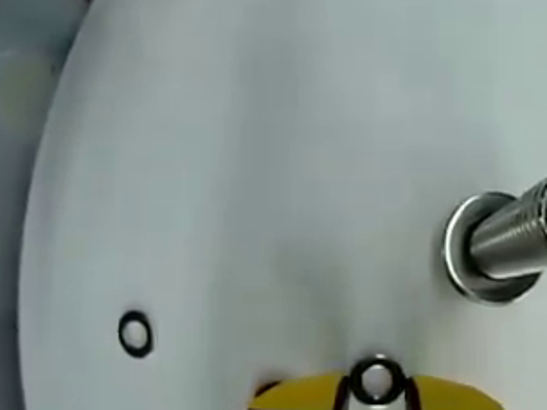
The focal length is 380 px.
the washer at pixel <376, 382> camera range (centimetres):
11.7
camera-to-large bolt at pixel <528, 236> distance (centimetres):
6.6
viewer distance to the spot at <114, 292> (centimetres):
15.1
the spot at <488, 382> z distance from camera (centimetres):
10.7
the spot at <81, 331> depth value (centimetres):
15.2
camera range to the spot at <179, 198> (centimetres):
15.2
